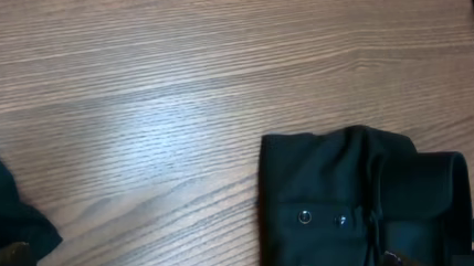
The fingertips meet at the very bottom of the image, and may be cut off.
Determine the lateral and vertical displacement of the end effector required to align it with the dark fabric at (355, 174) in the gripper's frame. Right 145 mm and down 117 mm.
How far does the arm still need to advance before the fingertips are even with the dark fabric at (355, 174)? 230 mm.
